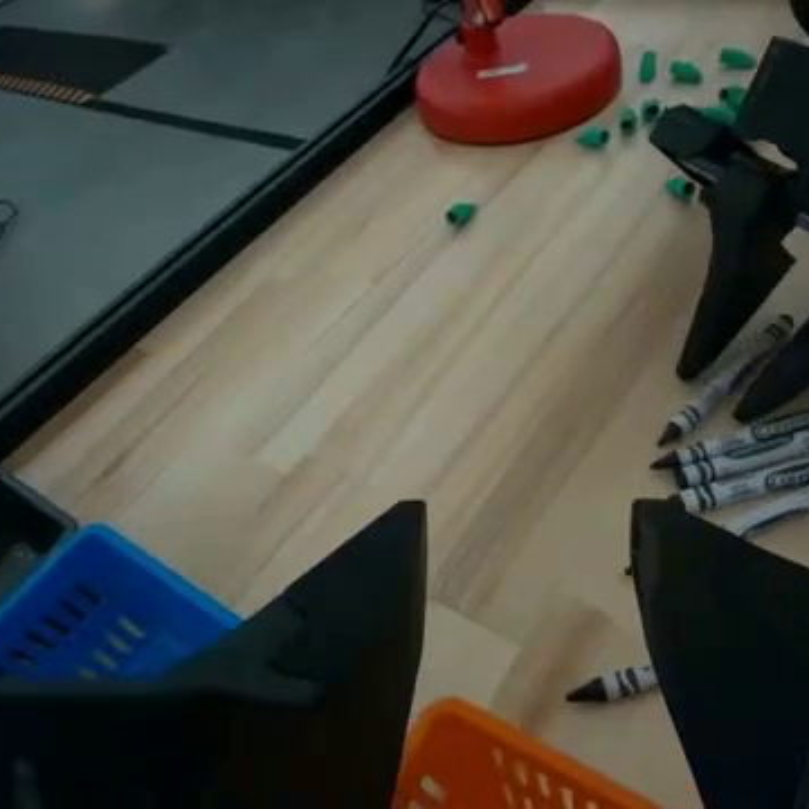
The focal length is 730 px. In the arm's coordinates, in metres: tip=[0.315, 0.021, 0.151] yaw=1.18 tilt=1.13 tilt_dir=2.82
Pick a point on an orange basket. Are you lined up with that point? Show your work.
Orange basket: pixel (493, 753)
Spot straight below the gripper: (576, 767)
Gap right in the picture ≈ -0.022 m
Gap up in the picture ≈ 0.008 m
Picture right, in the arm's axes = (cos(yaw), sin(yaw)) = (cos(1.18), sin(1.18)) = (0.381, 0.925)
Picture up, in the arm's axes = (-sin(yaw), cos(yaw)) = (-0.925, 0.381)
Move = gap right * picture right + gap up * picture up = -0.022 * (0.381, 0.925) + 0.008 * (-0.925, 0.381) = (-0.016, -0.017) m
New position = tip + move = (0.315, 0.021) + (-0.016, -0.017) = (0.299, 0.004) m
Distance to move = sqrt((-0.016)^2 + (-0.017)^2) = 0.023 m
Lined up (within 0.02 m)? 0.023 >= 0.02, so no
